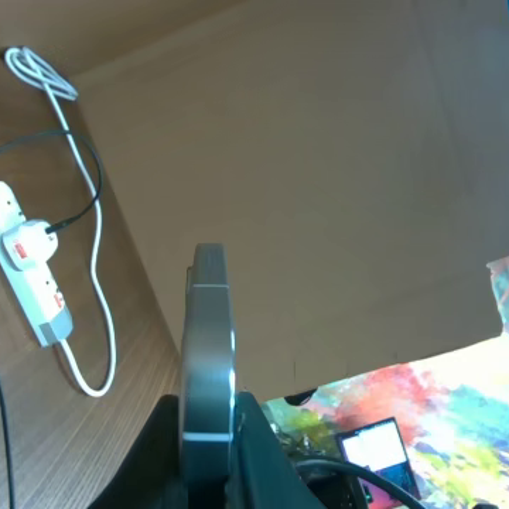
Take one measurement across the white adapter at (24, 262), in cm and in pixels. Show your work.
Actual span ≈ 6.4 cm
Endpoints: (5, 272), (55, 247)
Span in the image = √((55 - 5)² + (272 - 247)²) = 56 px
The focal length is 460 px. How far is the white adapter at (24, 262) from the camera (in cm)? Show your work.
Depth = focal length × actual span / span in the image = 460 × 6.4 / 56 = 52.6 cm
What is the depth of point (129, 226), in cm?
94.2
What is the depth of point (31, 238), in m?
0.508
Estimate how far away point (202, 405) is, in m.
0.070
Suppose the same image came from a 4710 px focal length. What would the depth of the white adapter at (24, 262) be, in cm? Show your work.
Depth = focal length × actual span / span in the image = 4710 × 6.4 / 56 = 538.3 cm
